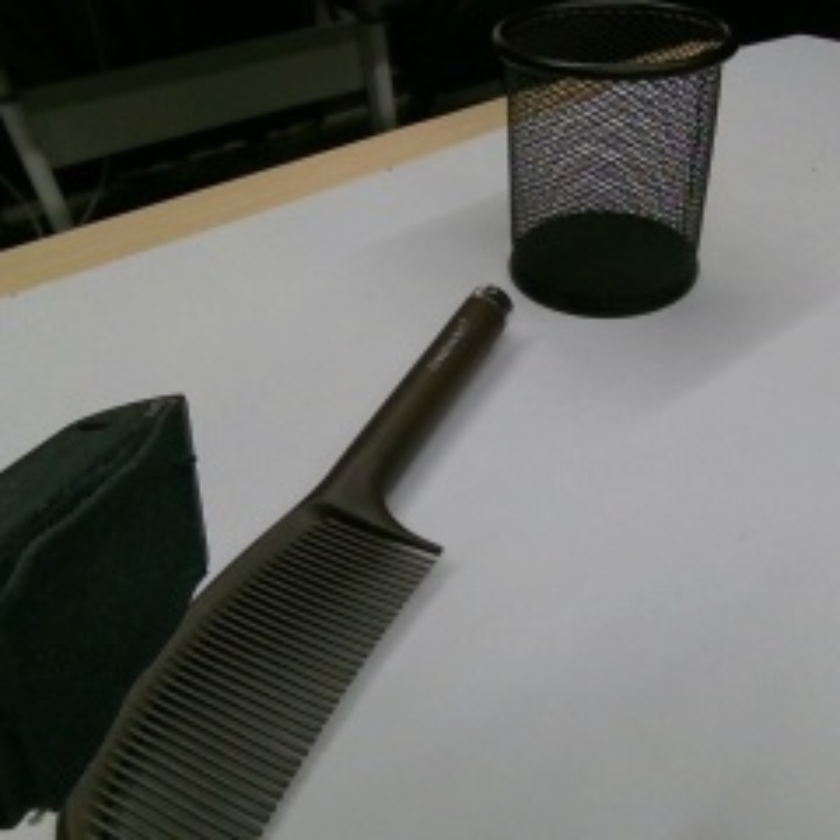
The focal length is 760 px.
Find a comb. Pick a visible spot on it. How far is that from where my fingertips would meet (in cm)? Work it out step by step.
Where the fingertips would meet: at (586, 433), depth ≈ 11.2 cm
Comb: at (232, 701), depth ≈ 18.2 cm
Forward = object depth - fingertip depth = 18.2 - 11.2 = 7.0 cm
Right of the fingertips ≈ -7.9 cm
Down from the fingertips ≈ 6.6 cm
Straight-line distance = √(forward² + right² + down²) = √(7.0² + (-7.9)² + 6.6²) = 12.4 cm
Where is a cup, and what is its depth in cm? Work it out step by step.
Pixel: (614, 201)
Edges: (509, 159), (708, 159)
Size in pixels = 708 - 509 = 199 px
Real size ≈ 7.6 cm
Distance = focal length · real size / size in pixels = 760 · 7.6 / 199 = 29.0 cm
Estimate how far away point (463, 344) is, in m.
0.271
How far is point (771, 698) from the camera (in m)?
0.186
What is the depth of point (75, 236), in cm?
42.7
